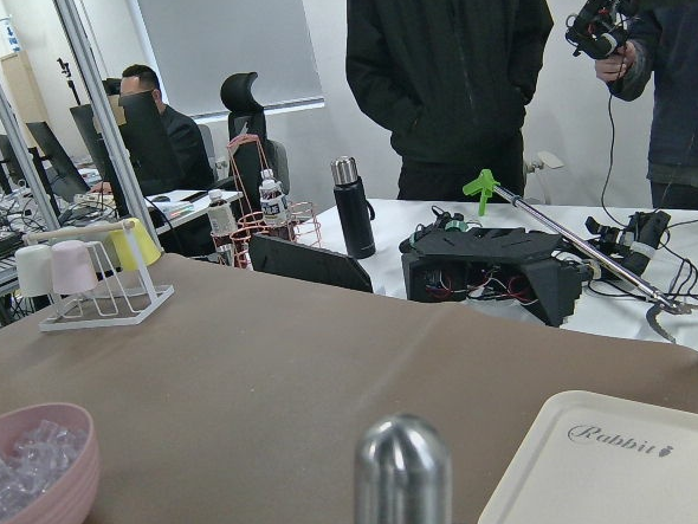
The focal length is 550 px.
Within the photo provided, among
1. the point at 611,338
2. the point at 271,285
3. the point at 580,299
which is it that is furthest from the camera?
the point at 271,285

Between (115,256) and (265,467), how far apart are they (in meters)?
0.622

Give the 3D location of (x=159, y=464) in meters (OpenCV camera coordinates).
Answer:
(-0.215, 0.229, 0.622)

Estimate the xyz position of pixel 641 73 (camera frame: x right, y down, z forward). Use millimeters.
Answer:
(716, -460, 1329)

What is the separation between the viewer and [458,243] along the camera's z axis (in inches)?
38.42

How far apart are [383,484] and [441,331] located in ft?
2.071

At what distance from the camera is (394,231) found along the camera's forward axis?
4.773 ft

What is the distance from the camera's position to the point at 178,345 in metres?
0.881

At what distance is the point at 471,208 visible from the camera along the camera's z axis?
4.863 ft

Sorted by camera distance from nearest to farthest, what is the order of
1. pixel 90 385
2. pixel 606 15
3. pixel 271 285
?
pixel 90 385
pixel 271 285
pixel 606 15

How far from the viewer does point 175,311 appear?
1.007 m

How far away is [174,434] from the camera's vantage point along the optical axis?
2.191 ft

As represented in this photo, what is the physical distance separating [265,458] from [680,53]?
1353 millimetres

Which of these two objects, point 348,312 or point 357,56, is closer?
point 348,312

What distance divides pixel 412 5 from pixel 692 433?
49.91 inches

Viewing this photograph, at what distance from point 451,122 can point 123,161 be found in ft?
2.858

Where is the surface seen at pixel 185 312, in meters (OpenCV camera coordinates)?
(-0.296, 0.092, 0.992)

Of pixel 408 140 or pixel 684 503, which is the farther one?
pixel 408 140

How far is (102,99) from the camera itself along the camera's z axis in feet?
3.909

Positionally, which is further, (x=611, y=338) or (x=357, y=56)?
(x=357, y=56)

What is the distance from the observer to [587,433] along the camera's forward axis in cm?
52.5

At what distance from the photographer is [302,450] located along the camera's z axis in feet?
1.946

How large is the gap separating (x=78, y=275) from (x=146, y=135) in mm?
1230
